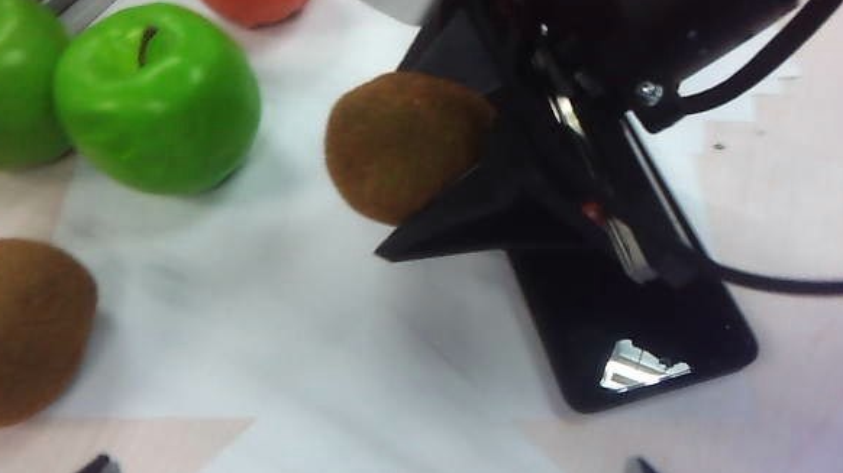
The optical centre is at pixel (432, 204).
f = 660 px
In cm, how far is the kiwi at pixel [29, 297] from the fingertips along x, y and z, given camera axes x right, y down, z forward? Positive values mean it lies in that axis's positive direction from the fingertips. -> (-13.4, -0.5, 14.1)
